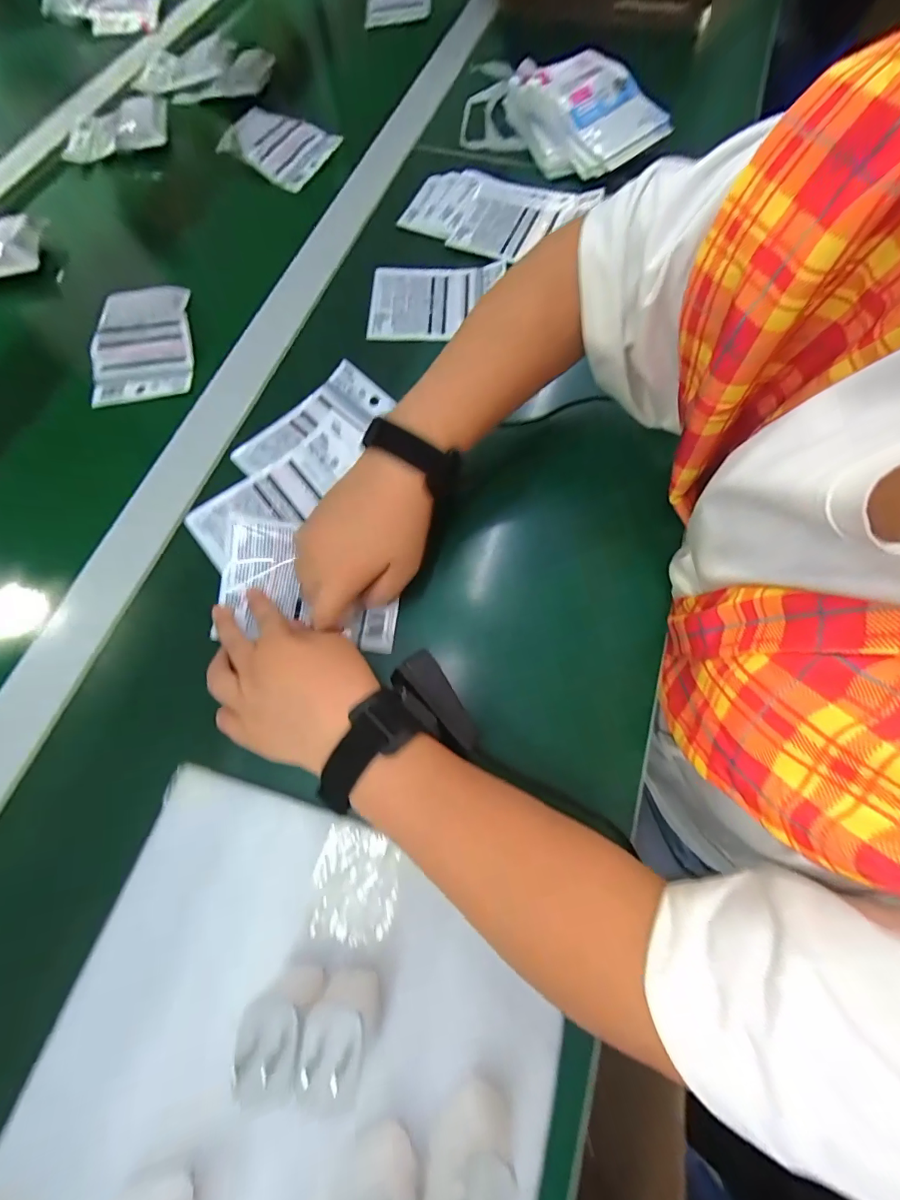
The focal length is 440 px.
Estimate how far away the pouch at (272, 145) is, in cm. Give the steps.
Edge pixels: (238, 120), (321, 169)
Physical size ≈ 12.5 cm
Size in pixels = √((321 − 238)² + (169 − 120)²) = 96 px
Distance = focal length × physical size / size in pixels = 440 × 12.5 / 96 = 57.3 cm
